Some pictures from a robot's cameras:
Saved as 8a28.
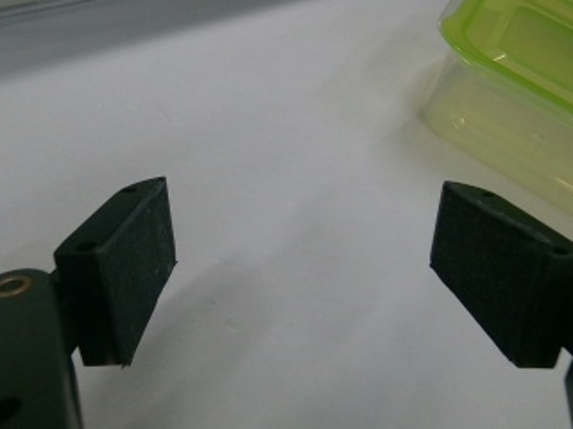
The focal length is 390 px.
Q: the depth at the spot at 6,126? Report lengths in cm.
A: 14.7 centimeters
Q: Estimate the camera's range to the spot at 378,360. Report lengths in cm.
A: 13.4 centimeters
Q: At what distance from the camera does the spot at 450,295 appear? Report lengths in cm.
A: 15.6 centimeters
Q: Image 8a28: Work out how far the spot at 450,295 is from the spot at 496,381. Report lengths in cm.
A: 3.3 centimeters
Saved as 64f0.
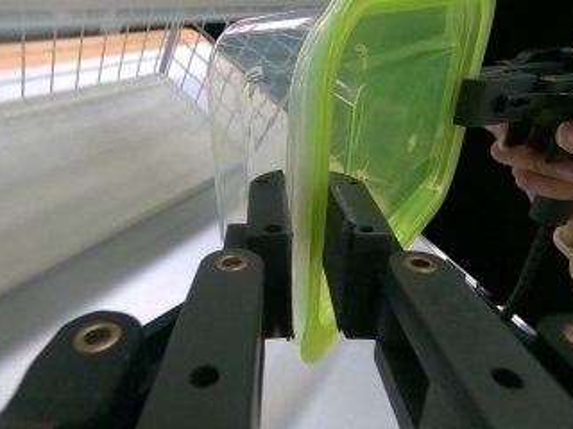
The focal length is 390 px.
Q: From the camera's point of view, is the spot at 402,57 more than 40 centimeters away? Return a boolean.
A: False
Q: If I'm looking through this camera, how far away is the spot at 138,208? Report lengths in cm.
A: 32.7 centimeters
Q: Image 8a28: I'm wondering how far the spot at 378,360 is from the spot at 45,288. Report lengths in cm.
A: 10.6 centimeters
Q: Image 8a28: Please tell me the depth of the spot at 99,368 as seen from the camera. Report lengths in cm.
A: 11.1 centimeters
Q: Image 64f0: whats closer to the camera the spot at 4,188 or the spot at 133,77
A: The spot at 4,188
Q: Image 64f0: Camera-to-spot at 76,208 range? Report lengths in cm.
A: 29.9 centimeters
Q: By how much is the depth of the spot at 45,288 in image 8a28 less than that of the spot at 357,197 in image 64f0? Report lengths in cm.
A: 3.3 centimeters
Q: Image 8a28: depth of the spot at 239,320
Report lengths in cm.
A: 12.9 centimeters
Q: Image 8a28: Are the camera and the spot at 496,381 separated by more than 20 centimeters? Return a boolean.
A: False
